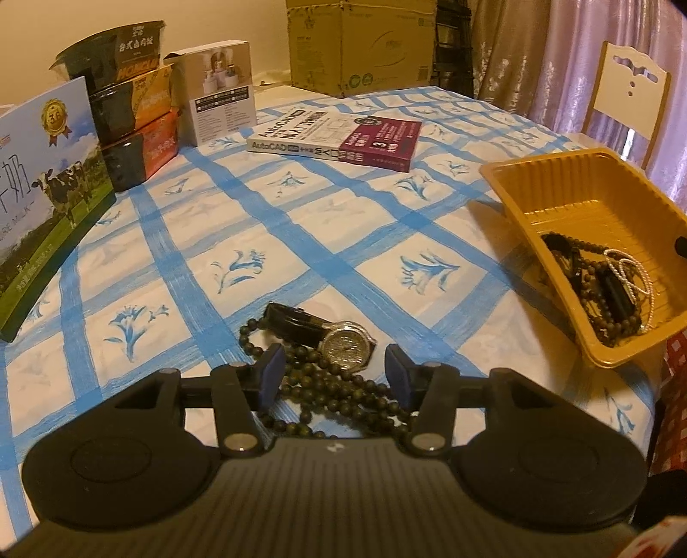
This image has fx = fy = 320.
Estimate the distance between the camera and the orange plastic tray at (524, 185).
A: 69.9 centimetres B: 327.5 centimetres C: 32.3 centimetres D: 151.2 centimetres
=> C: 32.3 centimetres
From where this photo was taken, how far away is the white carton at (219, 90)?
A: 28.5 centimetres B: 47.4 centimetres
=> B: 47.4 centimetres
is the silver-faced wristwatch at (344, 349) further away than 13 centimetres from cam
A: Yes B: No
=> A: Yes
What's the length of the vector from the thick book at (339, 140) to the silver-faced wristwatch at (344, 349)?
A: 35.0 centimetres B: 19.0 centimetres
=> A: 35.0 centimetres
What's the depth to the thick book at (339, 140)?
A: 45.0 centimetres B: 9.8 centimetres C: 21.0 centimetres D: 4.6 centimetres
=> A: 45.0 centimetres
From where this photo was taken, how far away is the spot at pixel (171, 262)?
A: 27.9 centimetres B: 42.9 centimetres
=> A: 27.9 centimetres
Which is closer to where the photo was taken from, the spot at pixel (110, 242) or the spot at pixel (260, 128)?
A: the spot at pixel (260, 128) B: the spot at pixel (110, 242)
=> B: the spot at pixel (110, 242)
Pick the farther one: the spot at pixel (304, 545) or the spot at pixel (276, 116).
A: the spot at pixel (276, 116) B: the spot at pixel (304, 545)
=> A: the spot at pixel (276, 116)
